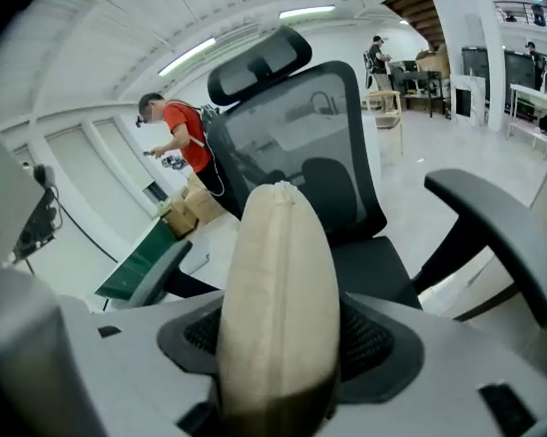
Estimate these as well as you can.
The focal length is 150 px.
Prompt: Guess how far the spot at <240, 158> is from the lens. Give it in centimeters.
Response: It's roughly 51 centimeters from the lens.

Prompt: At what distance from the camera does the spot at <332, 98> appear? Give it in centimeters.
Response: Looks like 35 centimeters.

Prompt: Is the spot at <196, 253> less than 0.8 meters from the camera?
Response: No.

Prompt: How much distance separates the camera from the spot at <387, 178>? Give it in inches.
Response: Depth: 47 inches.

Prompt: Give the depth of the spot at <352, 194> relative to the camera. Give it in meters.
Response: Its depth is about 0.41 meters.

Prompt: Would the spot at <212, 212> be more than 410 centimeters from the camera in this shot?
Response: No.

